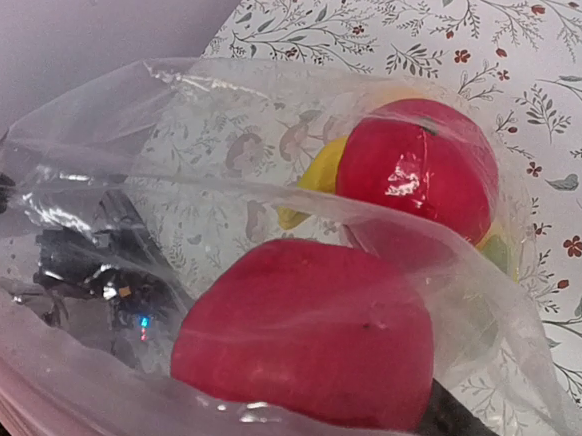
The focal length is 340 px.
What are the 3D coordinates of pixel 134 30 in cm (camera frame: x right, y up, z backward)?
(-25.3, 30.2, -45.4)

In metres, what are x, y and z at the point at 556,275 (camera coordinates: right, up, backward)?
(0.195, -0.042, -0.196)

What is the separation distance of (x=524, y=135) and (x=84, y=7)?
1.907 feet

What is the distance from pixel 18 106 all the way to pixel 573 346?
72.4cm

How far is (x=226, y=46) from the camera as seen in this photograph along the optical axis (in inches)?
18.68

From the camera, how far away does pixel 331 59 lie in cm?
35.5

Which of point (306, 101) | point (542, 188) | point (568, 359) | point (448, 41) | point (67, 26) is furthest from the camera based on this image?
point (67, 26)

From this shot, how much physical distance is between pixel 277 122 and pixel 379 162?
0.26 meters

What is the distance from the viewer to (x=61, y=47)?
0.39m

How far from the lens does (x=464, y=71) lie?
0.876 ft

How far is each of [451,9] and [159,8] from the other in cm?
43.8

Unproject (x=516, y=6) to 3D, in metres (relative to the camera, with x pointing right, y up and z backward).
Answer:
(0.225, 0.213, -0.244)

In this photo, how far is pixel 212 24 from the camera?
0.53m

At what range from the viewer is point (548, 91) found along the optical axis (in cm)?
22.0

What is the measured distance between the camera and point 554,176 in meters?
0.21

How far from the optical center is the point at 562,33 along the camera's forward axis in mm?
215

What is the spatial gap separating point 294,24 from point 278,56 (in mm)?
54

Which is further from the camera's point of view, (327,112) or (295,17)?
(295,17)

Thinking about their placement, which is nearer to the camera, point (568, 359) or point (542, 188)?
point (568, 359)

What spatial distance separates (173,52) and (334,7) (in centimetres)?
29.6

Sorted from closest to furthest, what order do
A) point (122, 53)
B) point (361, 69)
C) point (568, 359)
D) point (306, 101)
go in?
1. point (568, 359)
2. point (361, 69)
3. point (306, 101)
4. point (122, 53)

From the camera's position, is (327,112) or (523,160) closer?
(523,160)

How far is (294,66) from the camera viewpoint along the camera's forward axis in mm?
380
